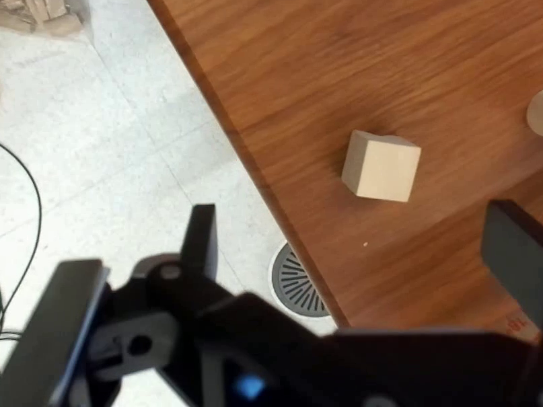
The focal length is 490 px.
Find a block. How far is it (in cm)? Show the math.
Position in the image: (381, 163)
Edge pixels: (346, 159), (415, 175)
Apparent size = √((415 - 346)² + (175 - 159)²) = 71 px
Real size ≈ 3.7 cm
Distance = focal length × real size / apparent size = 490 × 3.7 / 71 = 25.5 cm
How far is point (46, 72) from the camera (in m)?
0.93
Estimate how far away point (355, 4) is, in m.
0.26
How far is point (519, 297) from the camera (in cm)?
14.1
